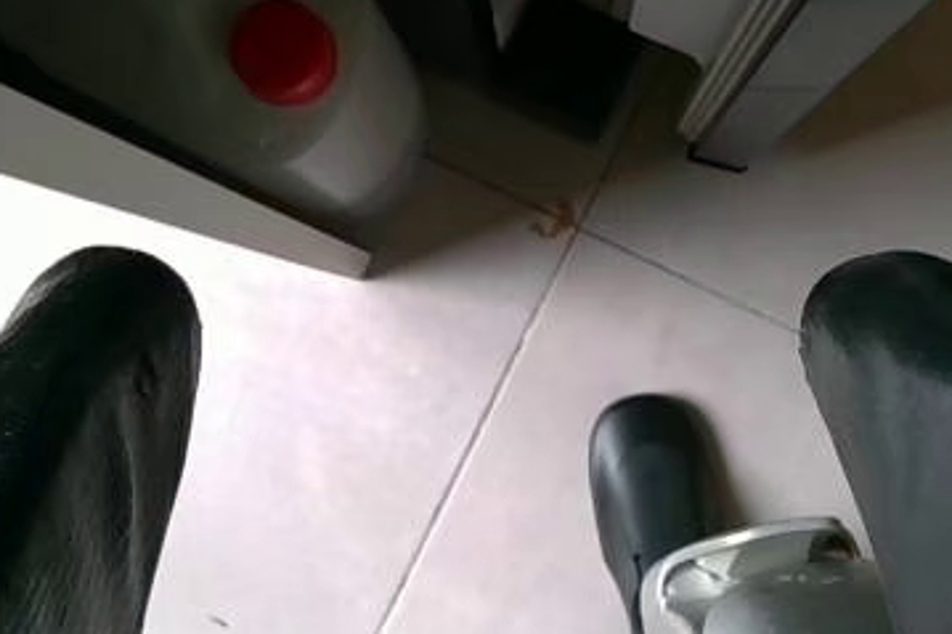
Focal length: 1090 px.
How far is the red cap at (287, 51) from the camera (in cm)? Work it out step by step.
Real size ≈ 4.2 cm
Edge pixels: (232, 51), (335, 51)
Size in pixels = 335 - 232 = 103 px
Distance from the camera = focal length * real size / size in pixels = 1090 * 4.2 / 103 = 44.4 cm
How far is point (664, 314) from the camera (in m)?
0.648
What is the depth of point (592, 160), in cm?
65.5
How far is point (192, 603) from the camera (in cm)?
67.9
